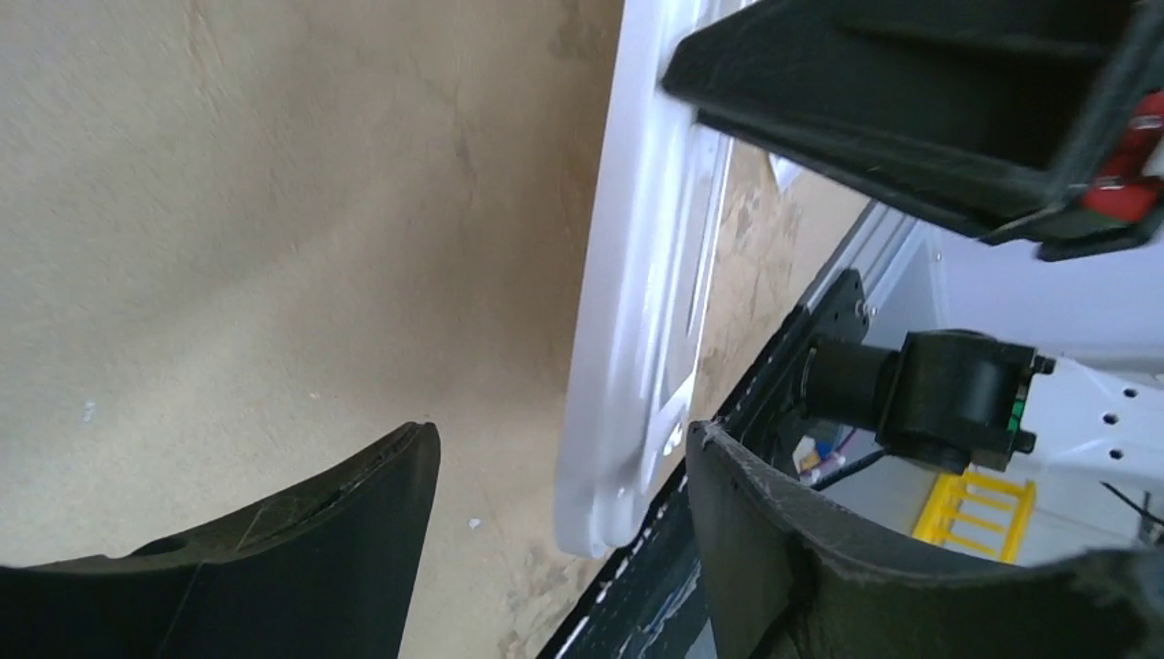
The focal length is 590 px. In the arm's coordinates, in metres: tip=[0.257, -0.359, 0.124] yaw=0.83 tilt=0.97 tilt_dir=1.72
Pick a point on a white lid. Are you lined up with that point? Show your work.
White lid: pixel (665, 157)
Where the gripper would land if lowered straight down: (560, 434)
Error right in the image ≈ 0.019 m
Error up in the image ≈ 0.069 m
Image right, in the arm's axes = (cos(yaw), sin(yaw)) = (cos(0.83), sin(0.83)) = (0.675, 0.738)
Image up, in the arm's axes = (-sin(yaw), cos(yaw)) = (-0.738, 0.675)
Move = error right · image right + error up · image up = 0.019 · (0.675, 0.738) + 0.069 · (-0.738, 0.675) = (-0.038, 0.061) m
Goal = tip + move = (0.257, -0.359) + (-0.038, 0.061) = (0.219, -0.298) m
Distance to move = √((-0.038)² + 0.061²) = 0.072 m
Lined up (within 0.02 m)? 0.072 ≥ 0.02, so no
